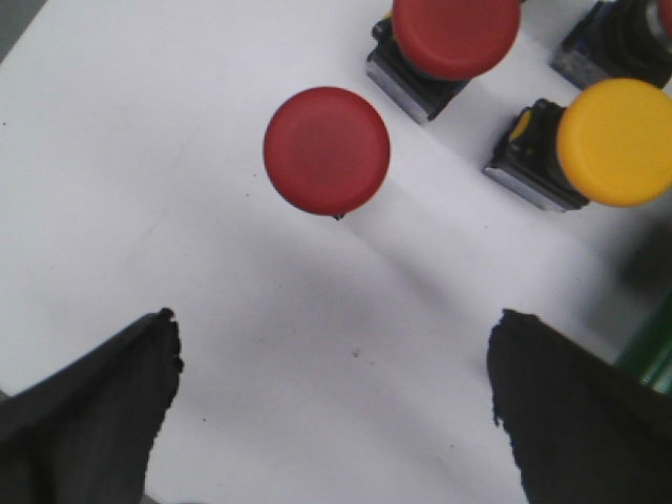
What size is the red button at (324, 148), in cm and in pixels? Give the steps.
Actual span ≈ 3.8 cm
Endpoints: (282, 106), (372, 196)
Apparent span = √((372 − 282)² + (196 − 106)²) = 127 px
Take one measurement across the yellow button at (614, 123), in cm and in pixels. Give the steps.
Actual span ≈ 3.8 cm
Endpoints: (614, 79), (614, 205)
Apparent span = 205 − 79 = 126 px
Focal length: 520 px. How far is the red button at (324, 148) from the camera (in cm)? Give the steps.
Depth = focal length × actual span / apparent span = 520 × 3.8 / 127 = 15.6 cm
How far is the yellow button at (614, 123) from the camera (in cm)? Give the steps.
Depth = focal length × actual span / apparent span = 520 × 3.8 / 126 = 15.7 cm
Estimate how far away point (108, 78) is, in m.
0.23
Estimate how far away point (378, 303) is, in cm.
23.4
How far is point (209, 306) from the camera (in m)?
0.23
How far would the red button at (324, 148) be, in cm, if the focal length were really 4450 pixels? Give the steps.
Depth = focal length × actual span / apparent span = 4450 × 3.8 / 127 = 133.1 cm
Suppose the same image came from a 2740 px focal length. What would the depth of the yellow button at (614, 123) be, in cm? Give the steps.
Depth = focal length × actual span / apparent span = 2740 × 3.8 / 126 = 82.6 cm
